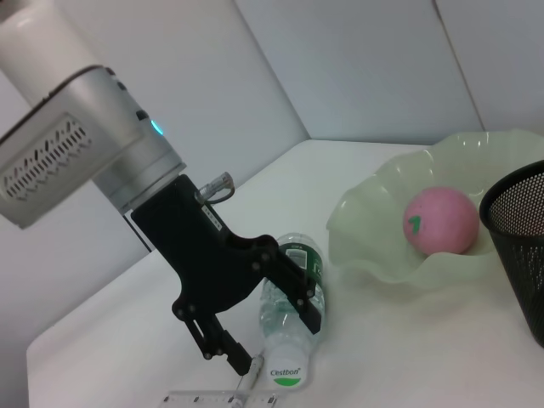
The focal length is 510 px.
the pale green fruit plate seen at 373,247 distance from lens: 0.503 m
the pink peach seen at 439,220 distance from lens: 0.451 m
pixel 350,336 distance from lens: 0.457 m
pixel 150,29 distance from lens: 0.841 m
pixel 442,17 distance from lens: 0.568 m
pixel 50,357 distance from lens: 0.737 m
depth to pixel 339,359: 0.440 m
